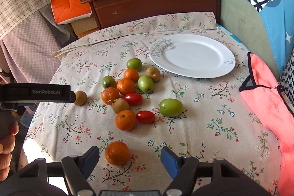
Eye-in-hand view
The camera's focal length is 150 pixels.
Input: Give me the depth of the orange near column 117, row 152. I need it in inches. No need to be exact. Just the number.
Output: 7
